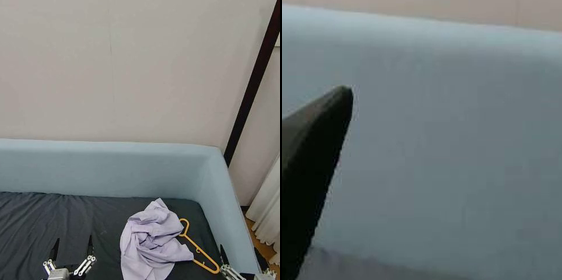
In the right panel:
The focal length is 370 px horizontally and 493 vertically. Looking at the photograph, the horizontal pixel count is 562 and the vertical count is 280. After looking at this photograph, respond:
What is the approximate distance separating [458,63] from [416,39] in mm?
55

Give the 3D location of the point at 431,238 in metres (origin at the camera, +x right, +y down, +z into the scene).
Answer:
(0.014, 0.094, 0.478)

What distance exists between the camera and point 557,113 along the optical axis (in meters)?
0.397

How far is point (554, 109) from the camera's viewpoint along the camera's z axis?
397 millimetres

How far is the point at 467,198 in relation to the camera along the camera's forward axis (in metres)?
0.449

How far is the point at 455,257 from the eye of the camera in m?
0.480

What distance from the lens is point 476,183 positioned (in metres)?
0.440

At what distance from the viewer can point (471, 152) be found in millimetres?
431

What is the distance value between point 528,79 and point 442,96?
0.099 metres

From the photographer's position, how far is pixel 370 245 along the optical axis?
0.512 m

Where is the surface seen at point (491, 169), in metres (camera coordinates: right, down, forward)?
(0.083, 0.025, 0.431)

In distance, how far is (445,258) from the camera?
484mm

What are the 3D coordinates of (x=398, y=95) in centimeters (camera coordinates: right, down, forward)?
(-2.6, -4.0, 43.7)

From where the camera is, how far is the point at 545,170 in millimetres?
416

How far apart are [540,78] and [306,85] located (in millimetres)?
283

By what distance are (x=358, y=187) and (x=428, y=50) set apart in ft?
0.543

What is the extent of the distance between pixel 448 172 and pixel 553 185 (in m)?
0.125

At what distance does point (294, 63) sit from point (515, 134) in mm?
274
